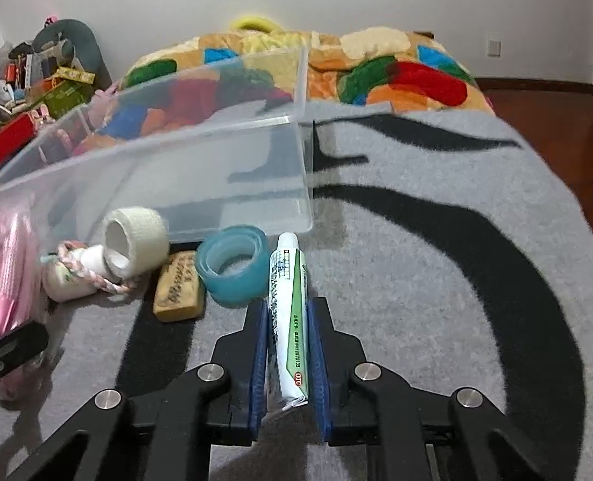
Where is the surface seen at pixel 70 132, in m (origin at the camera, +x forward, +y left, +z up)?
(0.274, 0.235, 0.111)

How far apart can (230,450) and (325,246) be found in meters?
0.11

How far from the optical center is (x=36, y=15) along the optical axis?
3.818 ft

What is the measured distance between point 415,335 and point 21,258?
20.6 centimetres

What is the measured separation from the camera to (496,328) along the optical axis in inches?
4.73

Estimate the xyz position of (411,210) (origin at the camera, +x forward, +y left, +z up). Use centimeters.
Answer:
(18.4, -6.7, 1.7)

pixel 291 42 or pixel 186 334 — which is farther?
pixel 291 42

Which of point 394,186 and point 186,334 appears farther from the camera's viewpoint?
point 394,186

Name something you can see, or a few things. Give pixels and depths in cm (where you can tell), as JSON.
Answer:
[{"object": "small braided toy", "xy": [112, 287], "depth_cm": 16.4}, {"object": "grey blanket", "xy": [451, 300], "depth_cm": 13.6}, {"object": "tan eraser block", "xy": [179, 284], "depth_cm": 16.1}, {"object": "white tape roll", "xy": [133, 241], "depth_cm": 15.1}, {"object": "bin", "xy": [203, 177], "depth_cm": 16.5}, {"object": "blue tape roll", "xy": [233, 265]}]

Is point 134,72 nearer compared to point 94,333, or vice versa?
point 94,333

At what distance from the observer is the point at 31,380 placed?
0.14 meters

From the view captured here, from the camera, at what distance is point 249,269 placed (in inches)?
6.06

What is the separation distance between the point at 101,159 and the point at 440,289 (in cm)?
18.6

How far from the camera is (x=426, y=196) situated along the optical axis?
0.625ft

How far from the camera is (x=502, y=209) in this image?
16.7cm

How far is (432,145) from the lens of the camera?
0.23 metres

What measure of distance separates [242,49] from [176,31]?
40.27 inches

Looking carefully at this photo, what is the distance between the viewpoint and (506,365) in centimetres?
10.8
